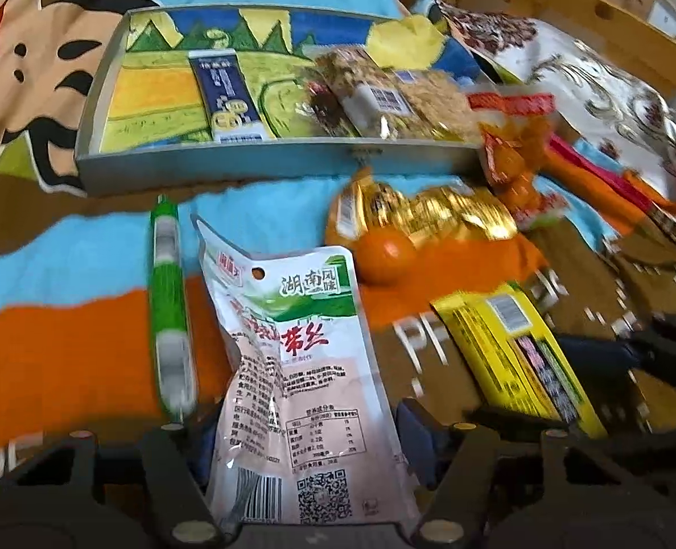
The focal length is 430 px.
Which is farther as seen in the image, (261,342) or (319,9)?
(319,9)

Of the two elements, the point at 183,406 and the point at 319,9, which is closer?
the point at 183,406

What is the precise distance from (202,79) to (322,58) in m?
0.103

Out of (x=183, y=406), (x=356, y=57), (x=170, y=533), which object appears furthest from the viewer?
(x=356, y=57)

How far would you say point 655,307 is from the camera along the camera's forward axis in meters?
0.227

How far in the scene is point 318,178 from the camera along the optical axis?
10.83 inches

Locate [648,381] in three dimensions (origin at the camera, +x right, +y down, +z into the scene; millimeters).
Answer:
(189, 60, 198)

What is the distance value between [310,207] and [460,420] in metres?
0.152

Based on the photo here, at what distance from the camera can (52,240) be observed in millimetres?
194

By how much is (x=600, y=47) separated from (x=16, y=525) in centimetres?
65.8

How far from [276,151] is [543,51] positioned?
367 mm

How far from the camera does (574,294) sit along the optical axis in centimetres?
23.2

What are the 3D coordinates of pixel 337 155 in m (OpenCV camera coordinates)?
(0.000, -0.076, 0.264)

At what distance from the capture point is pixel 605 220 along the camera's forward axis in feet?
0.946

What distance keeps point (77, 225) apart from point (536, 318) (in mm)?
255

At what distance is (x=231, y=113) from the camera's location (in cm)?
28.6

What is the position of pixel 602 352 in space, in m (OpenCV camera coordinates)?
(0.126, 0.034, 0.170)

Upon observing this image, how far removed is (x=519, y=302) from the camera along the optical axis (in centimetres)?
20.6

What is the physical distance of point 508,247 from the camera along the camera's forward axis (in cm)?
24.8

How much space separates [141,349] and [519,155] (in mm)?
265

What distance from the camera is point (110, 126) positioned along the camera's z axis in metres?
0.272

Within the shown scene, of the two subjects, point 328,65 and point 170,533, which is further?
point 328,65

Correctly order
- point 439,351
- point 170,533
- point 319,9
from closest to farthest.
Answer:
1. point 170,533
2. point 439,351
3. point 319,9
